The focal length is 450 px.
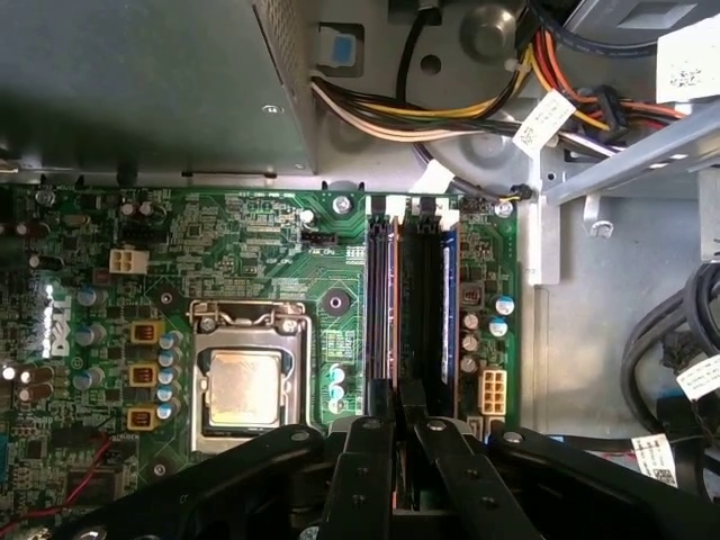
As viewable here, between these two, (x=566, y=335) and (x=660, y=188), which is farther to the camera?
(x=566, y=335)

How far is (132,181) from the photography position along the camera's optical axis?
0.20m

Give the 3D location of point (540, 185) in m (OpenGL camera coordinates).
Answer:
(0.083, 0.041, -0.204)

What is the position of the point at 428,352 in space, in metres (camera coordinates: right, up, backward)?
(0.028, -0.032, -0.183)

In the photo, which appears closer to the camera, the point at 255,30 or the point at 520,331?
the point at 255,30

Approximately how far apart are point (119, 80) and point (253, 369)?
120 mm

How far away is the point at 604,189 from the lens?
7.49 inches

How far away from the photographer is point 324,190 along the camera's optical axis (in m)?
0.20

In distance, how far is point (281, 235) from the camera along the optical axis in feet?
0.65

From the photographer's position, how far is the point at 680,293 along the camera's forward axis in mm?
204

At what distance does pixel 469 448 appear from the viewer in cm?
10.7

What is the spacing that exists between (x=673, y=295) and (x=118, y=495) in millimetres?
267

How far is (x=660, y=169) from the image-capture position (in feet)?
0.51

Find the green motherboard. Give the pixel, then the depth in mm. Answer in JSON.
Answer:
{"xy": [260, 249], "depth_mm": 197}

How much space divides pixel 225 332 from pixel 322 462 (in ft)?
0.32

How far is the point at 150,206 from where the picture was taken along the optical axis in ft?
0.62

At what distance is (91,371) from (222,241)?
7.8 cm

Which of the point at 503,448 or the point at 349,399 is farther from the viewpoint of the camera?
the point at 349,399
